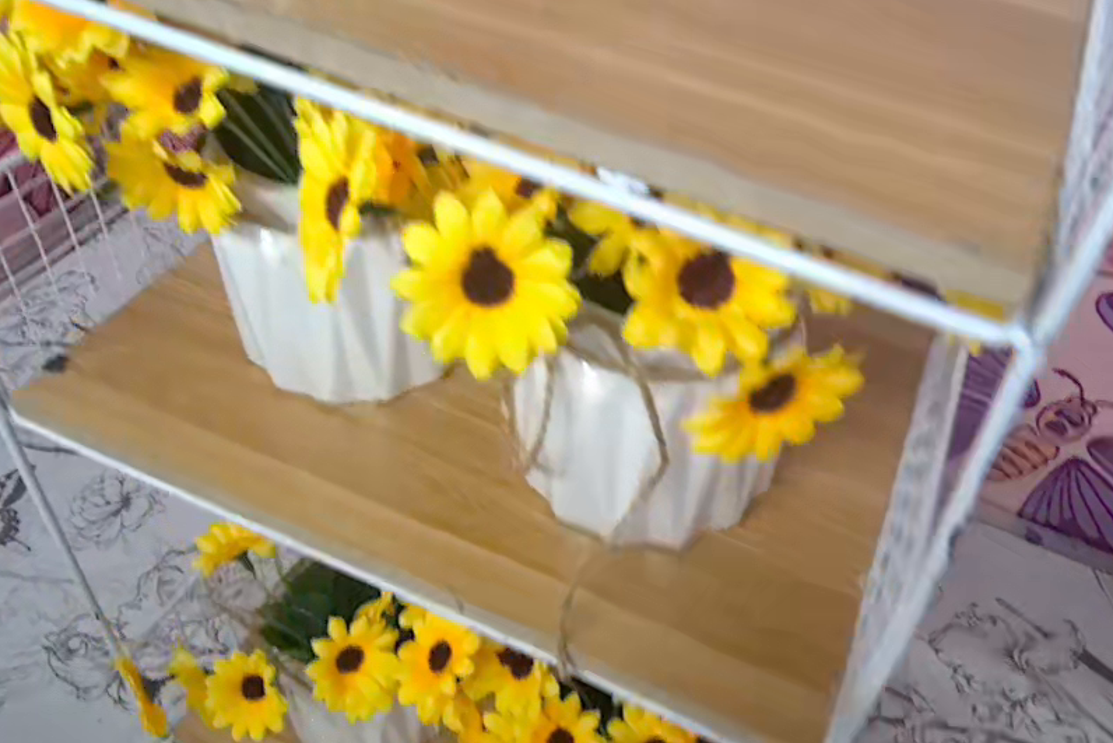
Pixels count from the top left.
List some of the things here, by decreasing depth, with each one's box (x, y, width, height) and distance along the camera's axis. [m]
- green leafy plant: [254, 558, 129, 108], 0.432 m
- white ribbed pot: [214, 171, 231, 232], 0.315 m
- white ribbed pot: [513, 308, 263, 241], 0.263 m
- green leafy plant: [211, 78, 90, 108], 0.263 m
- yellow artificial sunflower plant: [394, 183, 188, 195], 0.202 m
- yellow artificial sunflower plant: [296, 101, 86, 203], 0.200 m
- yellow artificial sunflower plant: [687, 347, 176, 115], 0.192 m
- yellow artificial sunflower plant: [622, 228, 175, 146], 0.188 m

